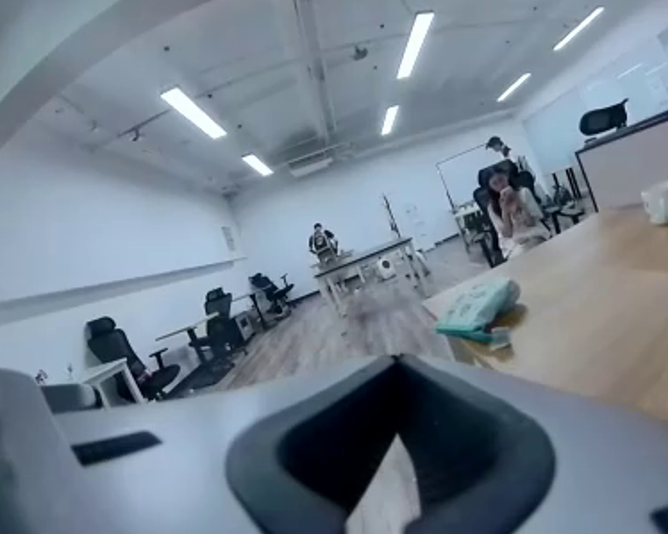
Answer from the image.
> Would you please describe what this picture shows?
It shows a tilted, wide-angle view of a bright white room with a wood-look floor, desks, black office chairs and a few people, with a dark gripper in the foreground.
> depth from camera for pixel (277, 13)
about 2.10 m
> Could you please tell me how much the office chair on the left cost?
I'm sorry, but the photo doesn't show what the chair cost.
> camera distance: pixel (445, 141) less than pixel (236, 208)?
yes
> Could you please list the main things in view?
Tables, office chairs, people, ceiling lights, a teal and white packet, and a gripper.
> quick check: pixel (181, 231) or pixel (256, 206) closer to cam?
pixel (181, 231)
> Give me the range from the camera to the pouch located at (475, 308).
about 0.45 m
